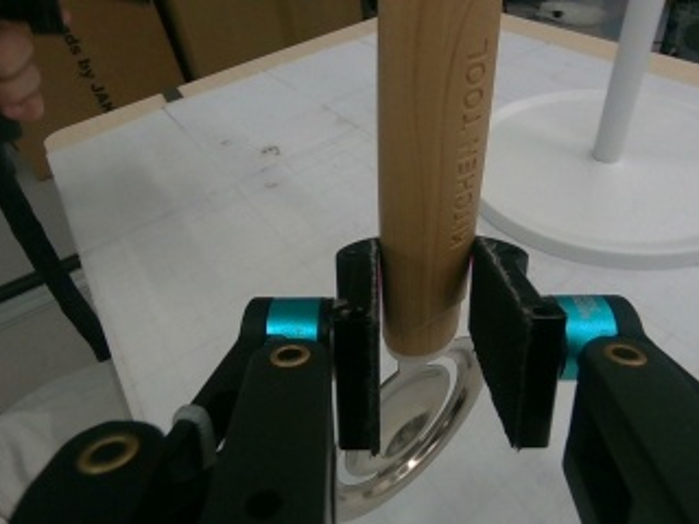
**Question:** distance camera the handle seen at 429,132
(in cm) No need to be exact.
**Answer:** 8 centimeters from the camera.

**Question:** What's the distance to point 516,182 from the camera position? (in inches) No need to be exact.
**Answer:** 13 inches.

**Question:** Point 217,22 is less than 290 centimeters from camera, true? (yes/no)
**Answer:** yes

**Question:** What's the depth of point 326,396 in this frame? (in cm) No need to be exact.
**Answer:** It's roughly 6 centimeters from the lens.

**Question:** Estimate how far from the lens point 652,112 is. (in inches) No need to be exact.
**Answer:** Point 652,112 sits about 14 inches away.

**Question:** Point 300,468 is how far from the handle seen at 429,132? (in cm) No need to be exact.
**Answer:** Looks like 6 centimeters.

